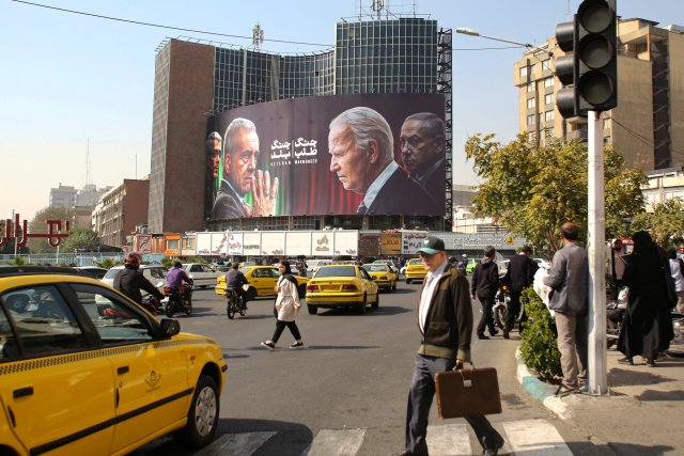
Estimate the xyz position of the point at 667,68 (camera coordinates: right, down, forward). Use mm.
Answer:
(43525, -21298, 77750)

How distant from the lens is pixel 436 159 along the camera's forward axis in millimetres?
78812

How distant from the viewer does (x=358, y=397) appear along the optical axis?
6.93m

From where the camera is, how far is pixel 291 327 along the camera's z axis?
10.8 metres

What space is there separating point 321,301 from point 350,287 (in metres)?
0.96

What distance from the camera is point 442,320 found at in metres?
4.41

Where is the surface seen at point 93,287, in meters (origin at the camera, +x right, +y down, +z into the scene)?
(-1.79, 0.43, 4.18)

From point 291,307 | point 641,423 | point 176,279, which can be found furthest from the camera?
point 176,279

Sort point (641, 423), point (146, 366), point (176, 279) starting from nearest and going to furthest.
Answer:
point (146, 366) → point (641, 423) → point (176, 279)

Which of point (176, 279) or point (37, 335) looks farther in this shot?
point (176, 279)

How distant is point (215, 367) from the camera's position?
5453 millimetres

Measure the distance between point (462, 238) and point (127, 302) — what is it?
58273 millimetres

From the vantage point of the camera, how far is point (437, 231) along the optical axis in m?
77.6

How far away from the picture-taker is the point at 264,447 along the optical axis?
5066 mm

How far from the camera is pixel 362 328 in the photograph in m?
14.2

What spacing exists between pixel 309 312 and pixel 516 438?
1336cm

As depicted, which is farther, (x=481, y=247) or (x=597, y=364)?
(x=481, y=247)

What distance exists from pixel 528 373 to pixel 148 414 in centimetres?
488

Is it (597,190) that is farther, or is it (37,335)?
(597,190)

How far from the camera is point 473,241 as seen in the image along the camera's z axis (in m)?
60.5

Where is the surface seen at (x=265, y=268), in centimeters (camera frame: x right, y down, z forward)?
(-334, 177, 2539)

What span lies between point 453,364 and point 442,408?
360 millimetres

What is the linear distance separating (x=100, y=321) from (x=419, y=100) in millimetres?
77625
